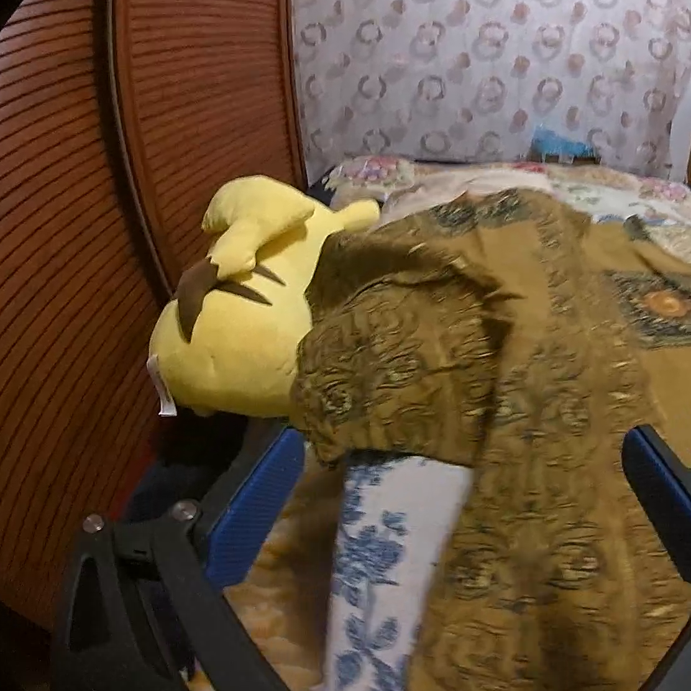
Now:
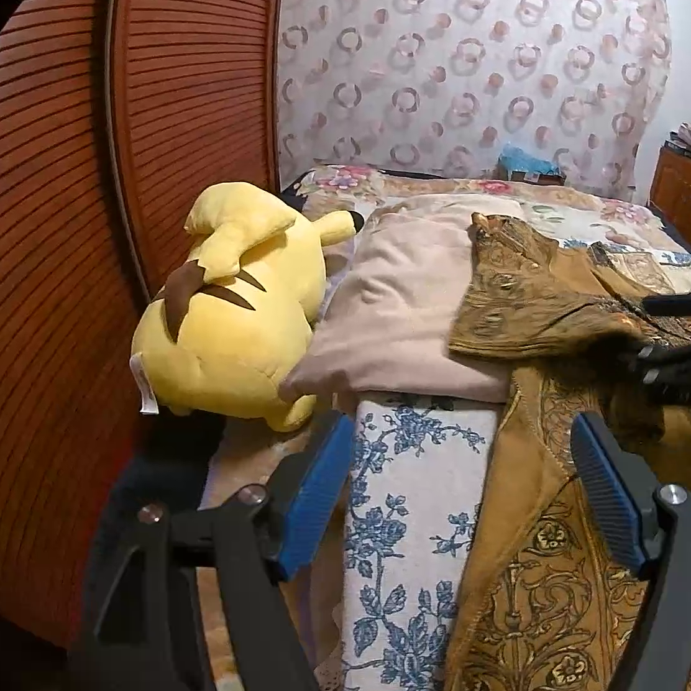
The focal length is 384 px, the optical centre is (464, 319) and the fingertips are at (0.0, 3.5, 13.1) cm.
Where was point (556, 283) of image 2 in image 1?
[585, 258]
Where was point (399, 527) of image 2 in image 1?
[395, 550]
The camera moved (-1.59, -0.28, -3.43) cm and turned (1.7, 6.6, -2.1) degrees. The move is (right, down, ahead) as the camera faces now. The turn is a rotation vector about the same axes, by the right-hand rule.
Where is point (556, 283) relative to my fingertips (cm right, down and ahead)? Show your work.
Same point in image 1: (585, 258)
Lens distortion: too large to triangulate
Depth by eye ≈ 30.8 cm
Right of the camera = (x - centre x) * depth / focal length = (556 - 464) * 30.8 / 384 = 7.4 cm
Down from the camera = (y - centre y) * depth / focal length = (283 - 319) * 30.8 / 384 = -2.9 cm
Offset = (right, down, depth) - fingertips = (7.4, -2.9, 30.8) - (0.0, 3.5, 13.1) = (7.4, -6.4, 17.7) cm
Is that point where the fingertips would close? no
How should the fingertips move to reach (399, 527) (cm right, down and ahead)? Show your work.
Same point in image 1: (395, 550)
Lens distortion: large, but it has little effect on this depth
Corrected for the turn = (395, 550) rotated by (-1.7, -6.6, 2.1) degrees = (337, 569)
Shift in x = 337 - 399 = -62 px
Pixels from centre = 337 - 464 = -127 px
Depth = (focal length * move right - pixels from centre * move ahead) / shift = (384 * (-1.59) - (-127) * (-3.43)) / (-62) = (-610.56 - 435.61) / (-62) = -1046.17 / (-62) = 16.9 cm
Right of the camera ≈ -3.2 cm
Down from the camera ≈ 10.4 cm
Offset = (right, down, depth) - fingertips = (-3.2, 10.4, 16.9) - (0.0, 3.5, 13.1) = (-3.2, 6.9, 3.8) cm
Is that point where the fingertips would close? no
